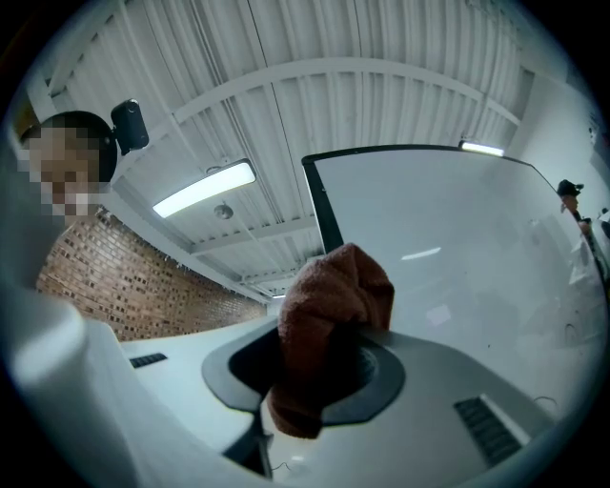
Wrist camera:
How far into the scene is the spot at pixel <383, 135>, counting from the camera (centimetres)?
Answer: about 115.8 centimetres
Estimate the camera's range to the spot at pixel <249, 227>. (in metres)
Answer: about 2.057 metres
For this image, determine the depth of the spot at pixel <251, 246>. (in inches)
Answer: about 95.1 inches
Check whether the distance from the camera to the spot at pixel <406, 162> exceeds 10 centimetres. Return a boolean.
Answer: true
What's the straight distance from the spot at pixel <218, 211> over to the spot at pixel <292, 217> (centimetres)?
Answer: about 100.9 centimetres
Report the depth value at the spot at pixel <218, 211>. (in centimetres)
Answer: about 125.7 centimetres
